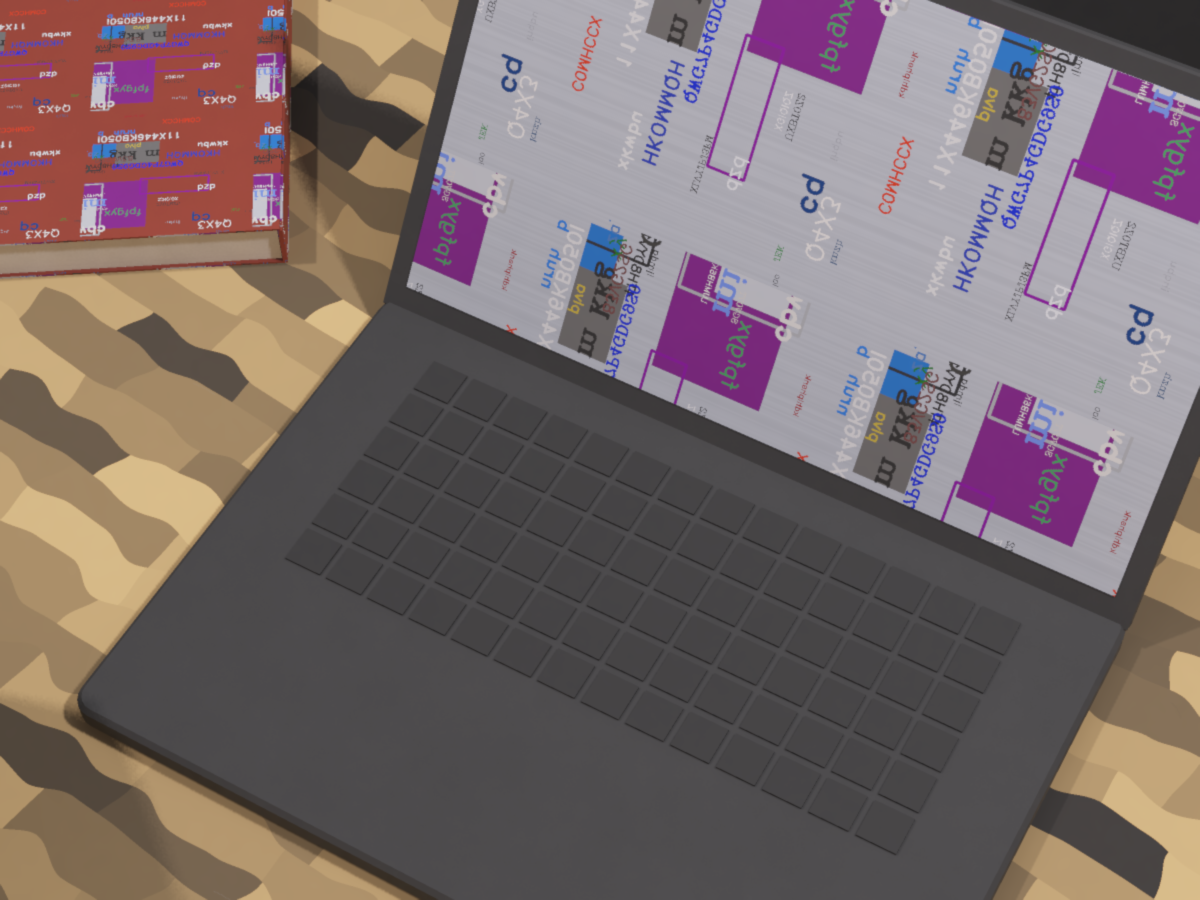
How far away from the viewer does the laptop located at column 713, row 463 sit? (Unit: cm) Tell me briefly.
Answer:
Around 97.5 cm.
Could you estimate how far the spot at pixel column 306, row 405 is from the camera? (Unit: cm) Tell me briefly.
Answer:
About 99.5 cm from the camera.
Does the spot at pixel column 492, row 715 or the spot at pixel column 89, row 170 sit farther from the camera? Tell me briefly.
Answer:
The spot at pixel column 89, row 170 is further away.
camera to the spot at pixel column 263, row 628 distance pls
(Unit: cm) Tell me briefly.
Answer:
Its depth is about 93.3 cm.
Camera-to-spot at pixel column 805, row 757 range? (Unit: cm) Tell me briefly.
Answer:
It's 89.6 cm away.
